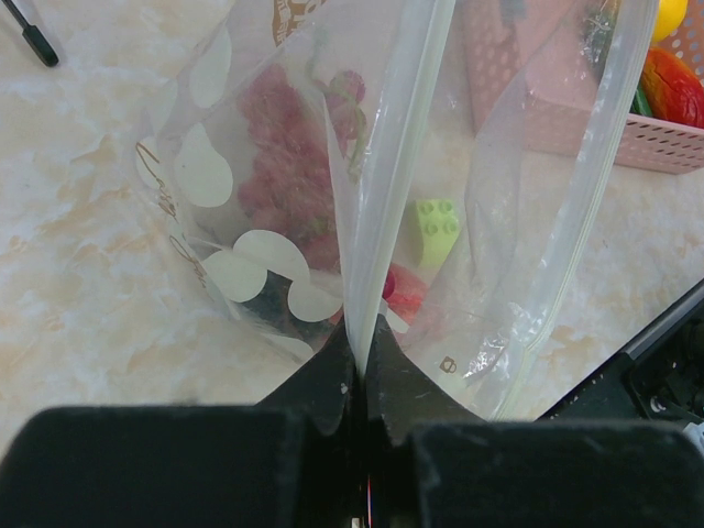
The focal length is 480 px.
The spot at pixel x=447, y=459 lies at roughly 3.2 cm from the camera.
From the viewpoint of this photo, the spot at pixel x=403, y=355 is 10.7 cm away.
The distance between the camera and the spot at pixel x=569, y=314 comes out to 40.1 cm.
